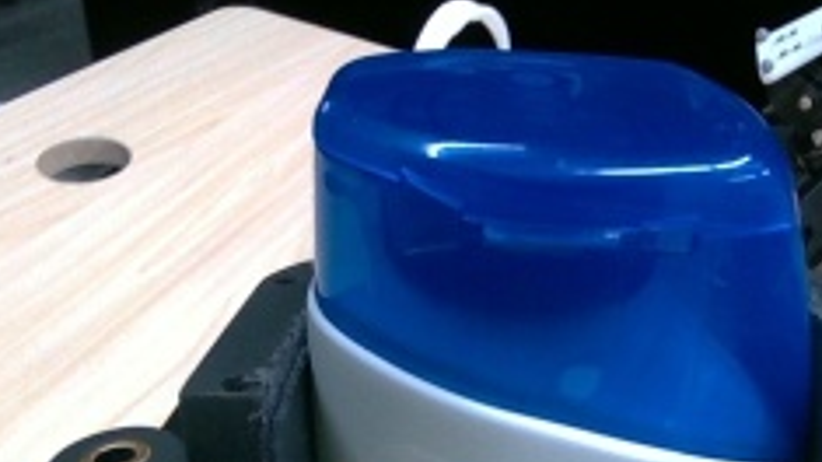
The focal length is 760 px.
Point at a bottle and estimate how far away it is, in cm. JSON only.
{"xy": [561, 376], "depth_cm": 7.1}
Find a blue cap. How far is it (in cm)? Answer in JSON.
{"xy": [561, 267], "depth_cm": 6.8}
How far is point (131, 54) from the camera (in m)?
0.534
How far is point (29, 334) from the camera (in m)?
0.328
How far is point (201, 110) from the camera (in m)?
0.489
